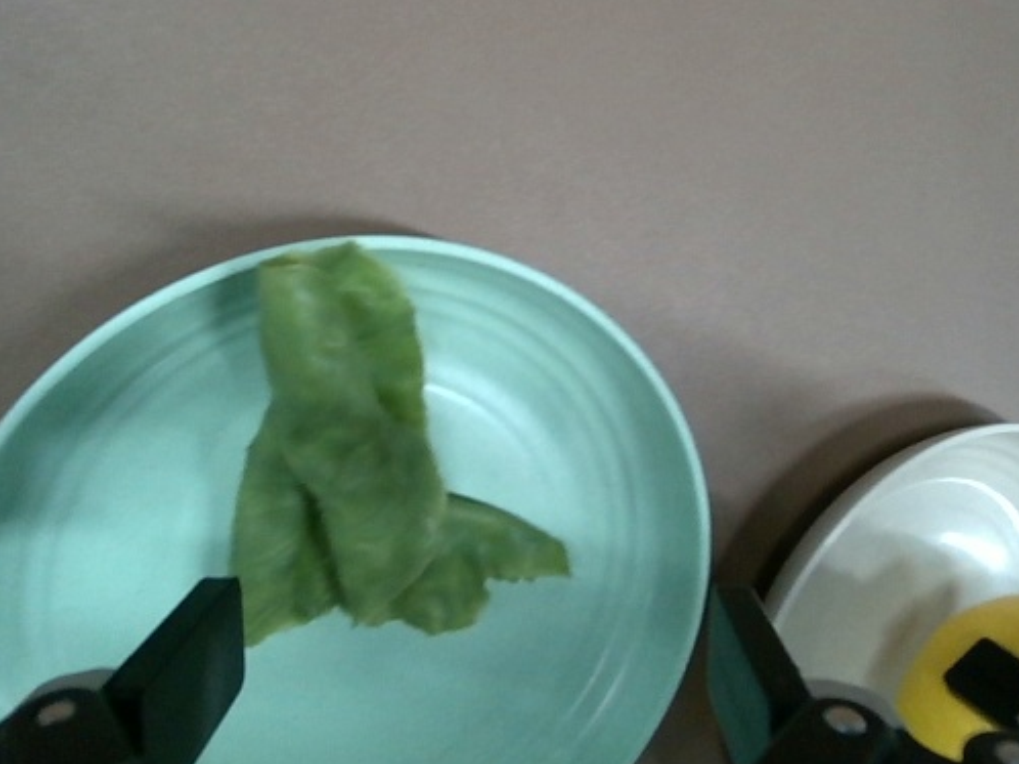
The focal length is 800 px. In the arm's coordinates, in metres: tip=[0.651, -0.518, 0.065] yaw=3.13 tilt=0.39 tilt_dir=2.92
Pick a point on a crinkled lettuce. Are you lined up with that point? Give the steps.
Crinkled lettuce: at (350, 523)
Spot straight below the gripper: (425, 540)
Gap right in the picture ~ -0.019 m
Gap up in the picture ~ 0.010 m
Picture right, in the arm's axes = (cos(yaw), sin(yaw)) = (cos(3.13), sin(3.13)) = (-1.000, 0.012)
Picture up, in the arm's axes = (-sin(yaw), cos(yaw)) = (-0.012, -1.000)
Move = gap right * picture right + gap up * picture up = -0.019 * (-1.000, 0.012) + 0.010 * (-0.012, -1.000) = (0.019, -0.010) m
New position = tip + move = (0.651, -0.518) + (0.019, -0.010) = (0.670, -0.528) m
Length of the move = sqrt(0.019**2 + (-0.010)**2) = 0.021 m
Lined up (within 0.02 m)? 0.021 >= 0.02, so no
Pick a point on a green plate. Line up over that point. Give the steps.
Green plate: at (86, 517)
Spot straight below the gripper: (425, 540)
Gap right in the picture ~ -0.078 m
Gap up in the picture ~ 0.015 m
Picture right, in the arm's axes = (cos(yaw), sin(yaw)) = (cos(3.13), sin(3.13)) = (-1.000, 0.012)
Picture up, in the arm's axes = (-sin(yaw), cos(yaw)) = (-0.012, -1.000)
Move = gap right * picture right + gap up * picture up = -0.078 * (-1.000, 0.012) + 0.015 * (-0.012, -1.000) = (0.078, -0.016) m
New position = tip + move = (0.651, -0.518) + (0.078, -0.016) = (0.729, -0.534) m
Length of the move = sqrt(0.078**2 + (-0.016)**2) = 0.080 m
Lined up before the move (within 0.02 m)? 0.080 >= 0.02, so no
